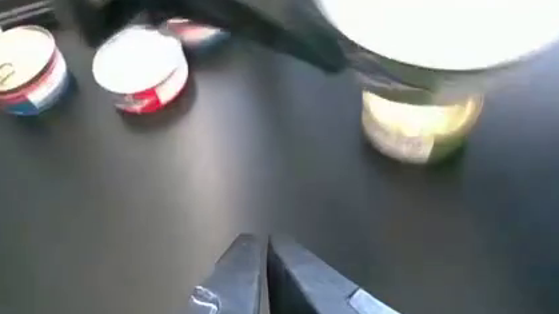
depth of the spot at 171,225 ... 13.5 inches.
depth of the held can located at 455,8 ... 5.7 inches.
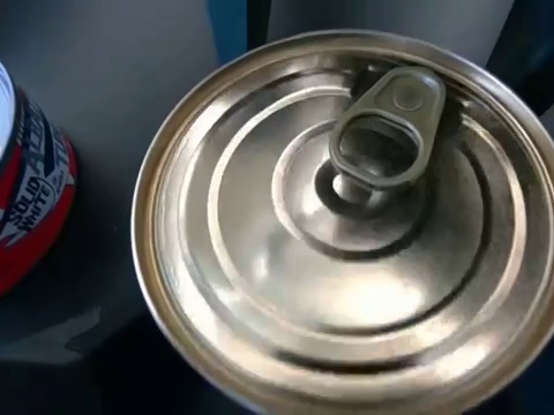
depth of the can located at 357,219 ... 3.1 inches.
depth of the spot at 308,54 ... 3.7 inches.
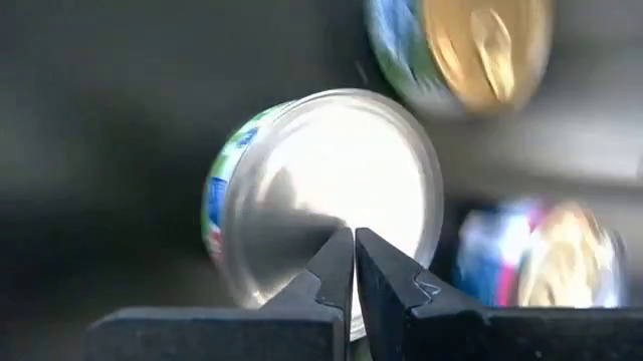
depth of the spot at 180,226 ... 4.5 inches.
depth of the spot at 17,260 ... 3.7 inches.
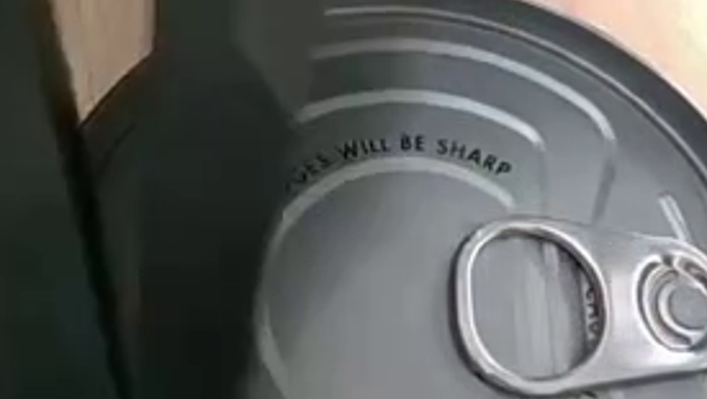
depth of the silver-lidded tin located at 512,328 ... 3.7 inches.
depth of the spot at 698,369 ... 3.6 inches.
